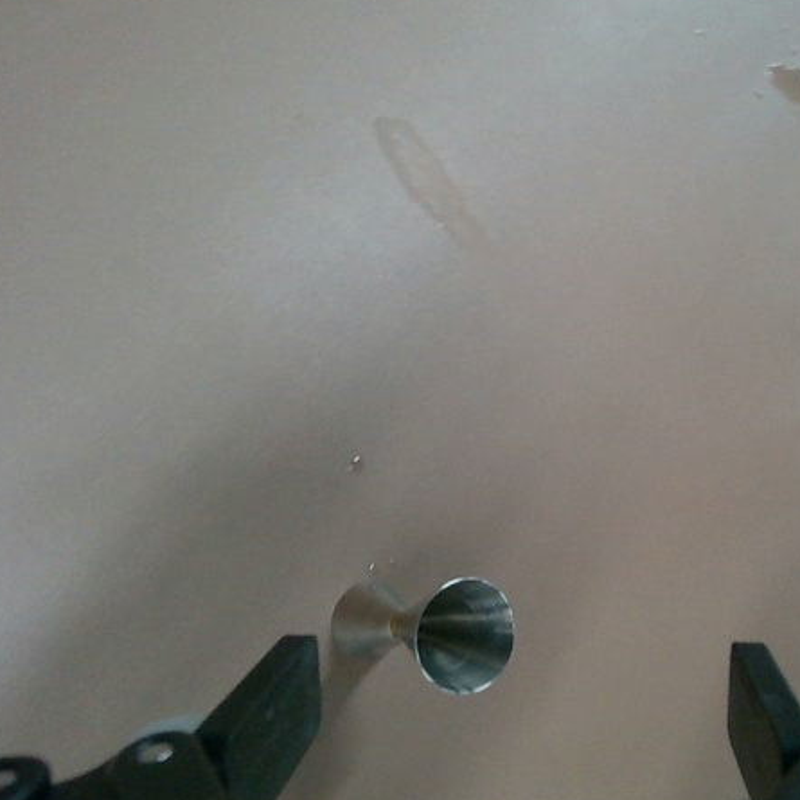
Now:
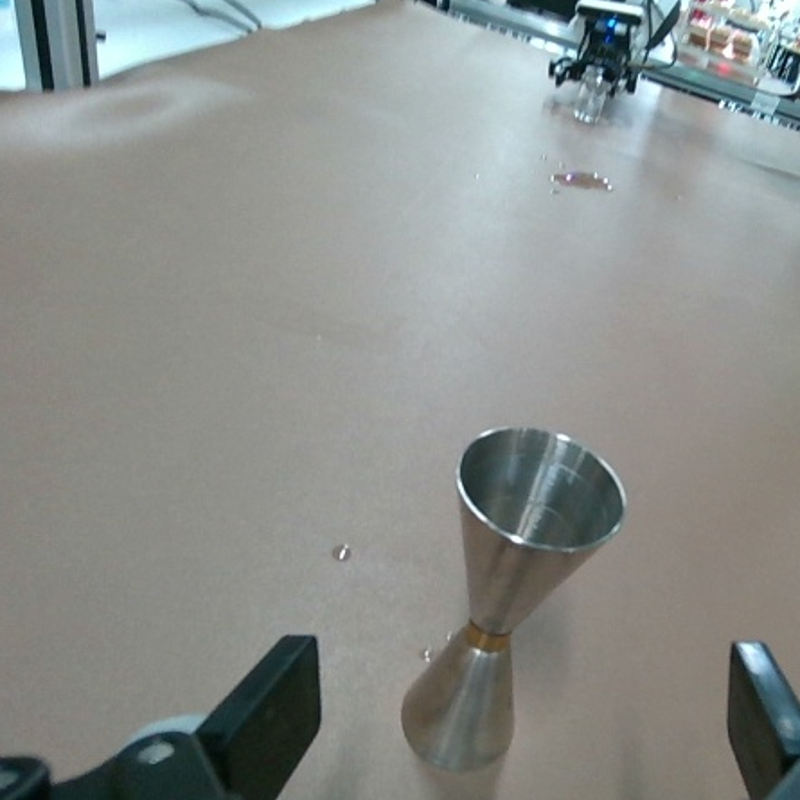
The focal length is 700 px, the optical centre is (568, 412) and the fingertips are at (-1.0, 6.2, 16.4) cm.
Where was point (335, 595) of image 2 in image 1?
[335, 503]
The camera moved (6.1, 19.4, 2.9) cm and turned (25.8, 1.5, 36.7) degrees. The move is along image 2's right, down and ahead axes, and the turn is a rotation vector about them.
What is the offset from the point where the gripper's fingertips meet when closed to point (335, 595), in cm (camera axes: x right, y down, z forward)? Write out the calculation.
In image 1: (335, 503)
Lens distortion: small
Without the rotation = (335, 503) rotated by (-25.8, -1.5, -36.7) degrees = (499, 1022)
Shift in y = 1022 - 595 = 427 px
Pixels from centre = 1022 - 412 = 610 px
Depth = (focal length * move down - pixels from centre * move ahead) / shift = (700 * 19.4 - 610 * 2.9) / 427 = (13580 - 1769) / 427 = 11811 / 427 = 27.7 cm
Right of the camera = (x - centre x) * depth / focal length = (335 - 568) * 27.7 / 700 = -9.2 cm
Down from the camera = (y - centre y) * depth / focal length = (595 - 412) * 27.7 / 700 = 7.2 cm
From the fingertips = (right, down, depth) - fingertips = (-9.2, 7.2, 27.7) - (-1.0, 6.2, 16.4) = (-8.2, 1.0, 11.3) cm
Would the fingertips close on that exact spot? no
